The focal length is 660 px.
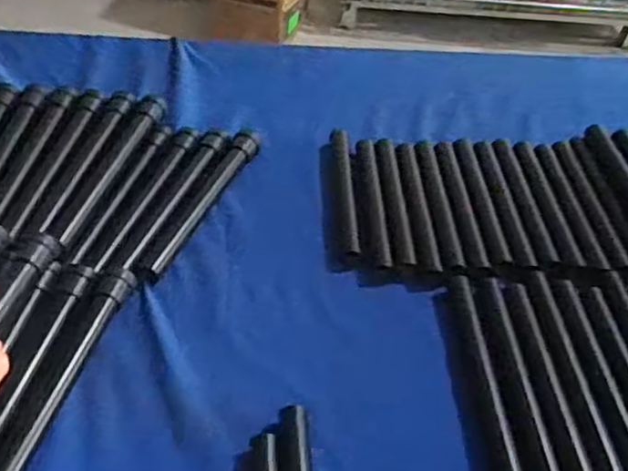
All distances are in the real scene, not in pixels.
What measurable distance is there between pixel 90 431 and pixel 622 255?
0.539 m

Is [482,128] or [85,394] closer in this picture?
[85,394]

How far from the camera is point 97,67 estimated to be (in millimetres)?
926

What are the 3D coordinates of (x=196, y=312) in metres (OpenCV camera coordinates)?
(-0.114, 0.075, 0.637)

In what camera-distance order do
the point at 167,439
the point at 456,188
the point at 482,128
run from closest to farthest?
the point at 167,439
the point at 456,188
the point at 482,128

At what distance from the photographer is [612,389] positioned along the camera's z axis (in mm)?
587

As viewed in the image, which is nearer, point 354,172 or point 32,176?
point 32,176

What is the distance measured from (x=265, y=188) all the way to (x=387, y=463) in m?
0.352

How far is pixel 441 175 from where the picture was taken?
31.30 inches

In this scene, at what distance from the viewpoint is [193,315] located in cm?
63.4

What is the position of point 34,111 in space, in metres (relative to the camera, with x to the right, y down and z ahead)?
(-0.331, -0.147, 0.767)

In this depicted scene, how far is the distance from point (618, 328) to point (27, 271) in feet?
1.774

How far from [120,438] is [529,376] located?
34.9cm

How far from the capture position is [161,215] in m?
0.709

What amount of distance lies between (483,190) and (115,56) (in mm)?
562

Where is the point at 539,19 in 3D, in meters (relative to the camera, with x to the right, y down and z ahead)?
(0.735, -0.708, 2.202)

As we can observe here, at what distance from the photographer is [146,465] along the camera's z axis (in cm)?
52.4

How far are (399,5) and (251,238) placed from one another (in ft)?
5.757

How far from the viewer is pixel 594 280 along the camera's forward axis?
2.168 ft

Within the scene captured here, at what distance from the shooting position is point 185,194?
73.1cm

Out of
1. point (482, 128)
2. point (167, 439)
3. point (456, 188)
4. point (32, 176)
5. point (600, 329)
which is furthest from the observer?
point (482, 128)

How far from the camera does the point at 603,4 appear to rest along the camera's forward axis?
7.128 ft

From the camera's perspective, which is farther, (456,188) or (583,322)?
(456,188)
